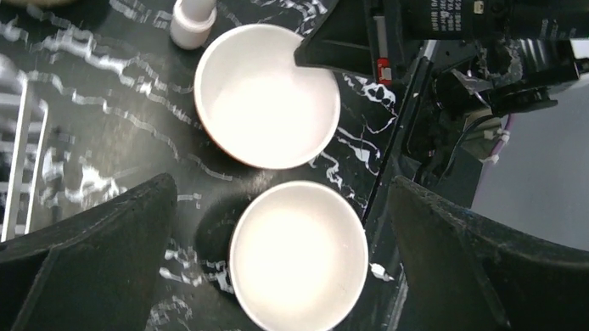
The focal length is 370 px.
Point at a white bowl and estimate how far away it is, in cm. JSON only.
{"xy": [267, 100], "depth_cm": 33.0}
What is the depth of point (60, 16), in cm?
30.5
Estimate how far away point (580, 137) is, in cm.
55.0
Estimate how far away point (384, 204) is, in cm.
39.3
